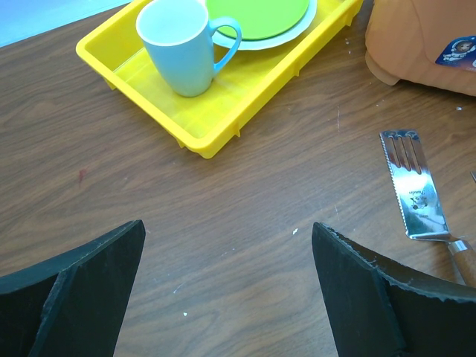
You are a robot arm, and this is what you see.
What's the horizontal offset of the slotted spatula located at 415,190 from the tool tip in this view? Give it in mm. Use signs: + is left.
-214

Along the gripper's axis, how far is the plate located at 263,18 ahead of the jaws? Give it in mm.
358

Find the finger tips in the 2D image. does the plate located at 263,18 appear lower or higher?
Higher.

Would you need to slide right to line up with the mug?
No.

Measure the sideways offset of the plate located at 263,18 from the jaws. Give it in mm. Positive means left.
-40

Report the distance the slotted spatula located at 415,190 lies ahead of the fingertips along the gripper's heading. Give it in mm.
137

